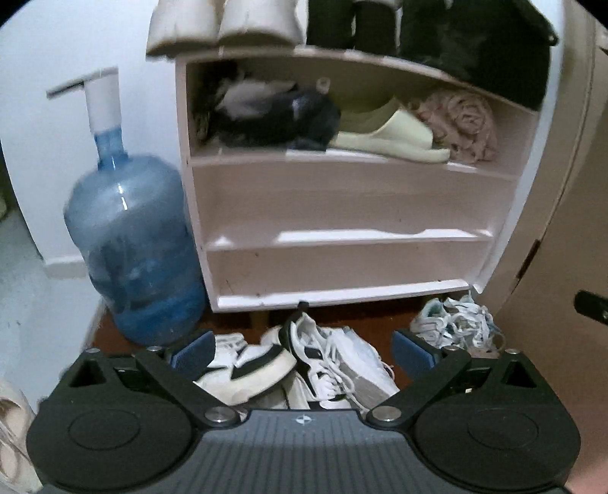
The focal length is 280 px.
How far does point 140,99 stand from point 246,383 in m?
0.570

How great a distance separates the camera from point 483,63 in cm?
28.4

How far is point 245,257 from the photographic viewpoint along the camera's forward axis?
2.263 feet

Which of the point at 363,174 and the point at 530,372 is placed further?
the point at 363,174

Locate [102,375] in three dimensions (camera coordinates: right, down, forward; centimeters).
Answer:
(-6.5, 3.5, 7.0)

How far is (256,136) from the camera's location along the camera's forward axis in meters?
0.385

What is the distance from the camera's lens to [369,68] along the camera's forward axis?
424mm

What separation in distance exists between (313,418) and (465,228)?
63.6 cm

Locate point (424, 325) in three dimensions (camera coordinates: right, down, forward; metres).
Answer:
(0.264, 0.127, 0.573)

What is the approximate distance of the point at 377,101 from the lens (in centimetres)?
46.0

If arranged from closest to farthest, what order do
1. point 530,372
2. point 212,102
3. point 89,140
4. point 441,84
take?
point 530,372
point 212,102
point 441,84
point 89,140

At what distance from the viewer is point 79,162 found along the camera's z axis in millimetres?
491

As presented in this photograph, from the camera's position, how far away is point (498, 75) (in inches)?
11.62

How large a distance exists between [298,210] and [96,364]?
1.703 ft

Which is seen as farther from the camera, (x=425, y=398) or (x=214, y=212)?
(x=214, y=212)

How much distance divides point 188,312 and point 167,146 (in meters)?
0.372

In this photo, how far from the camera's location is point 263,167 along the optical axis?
1.935 feet

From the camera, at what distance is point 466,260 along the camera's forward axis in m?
0.656

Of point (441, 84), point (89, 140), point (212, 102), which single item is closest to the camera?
point (212, 102)

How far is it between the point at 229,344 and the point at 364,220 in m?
0.343

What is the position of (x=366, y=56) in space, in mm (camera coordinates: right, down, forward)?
(86, -284, 302)

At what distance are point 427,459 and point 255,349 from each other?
1.311 feet

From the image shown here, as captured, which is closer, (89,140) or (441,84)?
(441,84)
